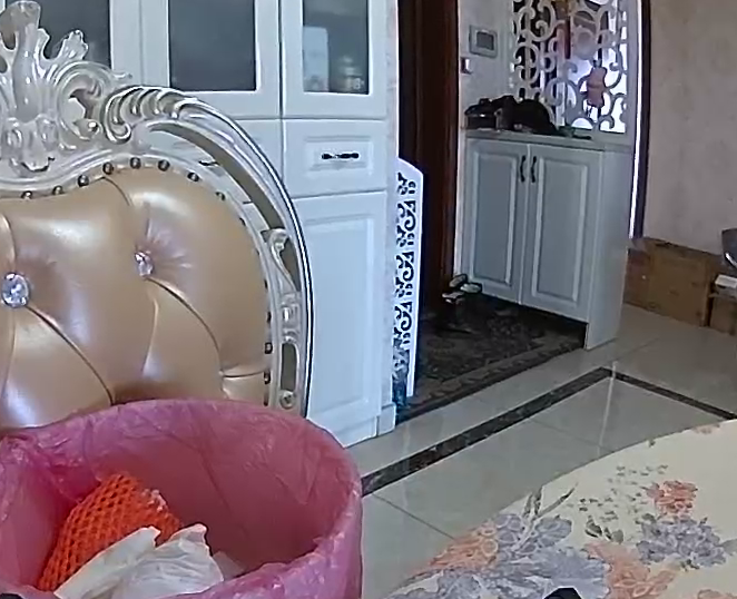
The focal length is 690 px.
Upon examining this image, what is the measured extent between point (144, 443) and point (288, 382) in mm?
249

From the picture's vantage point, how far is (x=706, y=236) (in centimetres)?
384.6

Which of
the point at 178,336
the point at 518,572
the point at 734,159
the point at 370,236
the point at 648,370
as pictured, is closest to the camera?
the point at 518,572

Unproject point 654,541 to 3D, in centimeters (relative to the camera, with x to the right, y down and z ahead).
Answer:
(18.8, 14.7, 39.6)

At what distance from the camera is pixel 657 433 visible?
232.0cm

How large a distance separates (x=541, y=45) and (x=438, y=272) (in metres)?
1.361

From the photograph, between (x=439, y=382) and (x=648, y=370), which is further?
(x=648, y=370)

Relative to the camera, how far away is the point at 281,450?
456 mm

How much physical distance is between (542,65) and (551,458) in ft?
7.229

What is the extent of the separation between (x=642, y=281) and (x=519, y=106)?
4.351 feet

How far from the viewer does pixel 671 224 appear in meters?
4.018

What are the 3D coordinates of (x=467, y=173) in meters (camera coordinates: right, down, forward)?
(0.518, -0.668, 3.539)

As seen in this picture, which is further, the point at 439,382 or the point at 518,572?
the point at 439,382

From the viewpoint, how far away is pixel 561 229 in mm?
3204

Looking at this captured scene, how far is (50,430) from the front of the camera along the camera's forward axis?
1.397 feet

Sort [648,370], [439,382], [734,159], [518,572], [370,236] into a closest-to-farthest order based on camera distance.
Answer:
[518,572], [370,236], [439,382], [648,370], [734,159]

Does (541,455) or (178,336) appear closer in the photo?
(178,336)

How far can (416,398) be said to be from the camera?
248.6 centimetres

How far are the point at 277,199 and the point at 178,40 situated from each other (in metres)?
0.975

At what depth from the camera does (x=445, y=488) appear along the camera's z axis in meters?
1.927

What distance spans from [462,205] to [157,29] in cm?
236.5

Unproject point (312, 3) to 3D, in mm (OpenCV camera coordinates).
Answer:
(-129, -794, 1710)

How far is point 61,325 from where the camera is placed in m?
0.464
